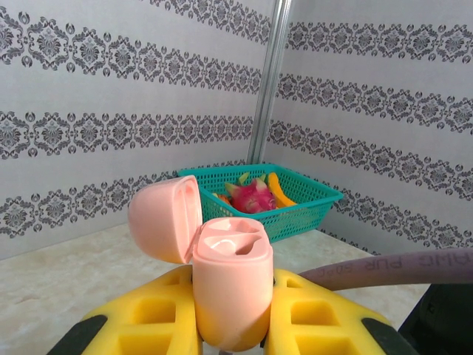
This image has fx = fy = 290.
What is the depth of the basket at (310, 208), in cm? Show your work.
True span ≈ 37.0 cm
Opposite edges: (179, 174), (322, 218)
Span in the image = √((322 - 179)² + (218 - 174)²) = 150 px
Distance from the camera = focal length · true span / span in the image = 290 · 37.0 / 150 = 71.5 cm
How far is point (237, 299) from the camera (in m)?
0.067
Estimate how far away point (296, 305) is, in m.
0.072
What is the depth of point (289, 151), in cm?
86.5
